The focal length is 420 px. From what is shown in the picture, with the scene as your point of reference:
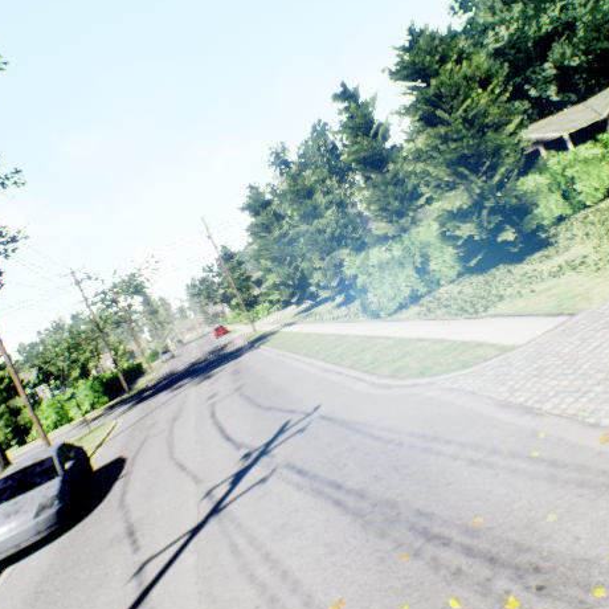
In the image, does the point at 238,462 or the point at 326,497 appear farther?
the point at 238,462

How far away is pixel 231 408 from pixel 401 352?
6537mm

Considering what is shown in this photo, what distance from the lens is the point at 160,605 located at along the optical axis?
5.78 m

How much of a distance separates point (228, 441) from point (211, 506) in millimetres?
3325

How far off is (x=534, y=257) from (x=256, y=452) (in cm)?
1196

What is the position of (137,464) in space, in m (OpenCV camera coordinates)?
(-4.97, 4.70, 13.45)

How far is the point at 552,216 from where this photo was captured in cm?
1889

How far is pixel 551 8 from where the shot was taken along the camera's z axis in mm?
51747

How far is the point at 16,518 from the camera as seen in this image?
1002cm

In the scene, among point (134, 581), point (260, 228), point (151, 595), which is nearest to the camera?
point (151, 595)

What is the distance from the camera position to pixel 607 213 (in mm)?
16450

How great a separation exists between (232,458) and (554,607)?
24.6 feet

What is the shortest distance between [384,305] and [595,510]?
512 inches

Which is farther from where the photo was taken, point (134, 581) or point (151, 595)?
point (134, 581)

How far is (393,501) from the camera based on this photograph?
5.41 meters

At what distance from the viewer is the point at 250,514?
689cm

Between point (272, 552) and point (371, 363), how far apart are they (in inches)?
253

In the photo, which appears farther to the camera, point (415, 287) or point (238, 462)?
point (415, 287)

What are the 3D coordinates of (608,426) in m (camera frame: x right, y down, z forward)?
(3.41, 1.35, 4.72)

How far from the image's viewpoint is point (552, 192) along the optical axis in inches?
809

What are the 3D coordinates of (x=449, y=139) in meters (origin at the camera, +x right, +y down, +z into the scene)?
(5.47, -6.23, 15.17)

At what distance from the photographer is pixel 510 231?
14748 millimetres

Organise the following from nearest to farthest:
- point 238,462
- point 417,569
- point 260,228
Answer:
point 417,569, point 238,462, point 260,228
